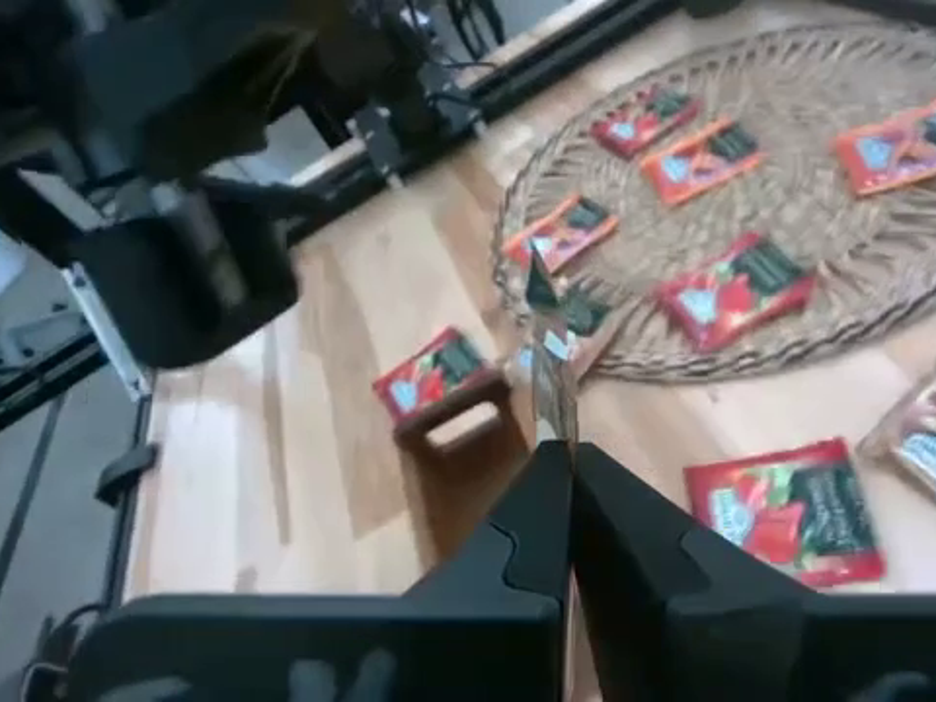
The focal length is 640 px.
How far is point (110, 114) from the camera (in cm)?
14.4
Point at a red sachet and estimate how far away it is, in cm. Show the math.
Pixel: (749, 285)
Edge pixels: (682, 326), (791, 260)
Size in pixels = sqrt((791 - 682)^2 + (326 - 260)^2) = 127 px
True size: about 7.3 cm
Depth = focal length * true size / size in pixels = 640 * 7.3 / 127 = 36.8 cm
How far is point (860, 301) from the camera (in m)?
0.340
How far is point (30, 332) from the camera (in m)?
2.819
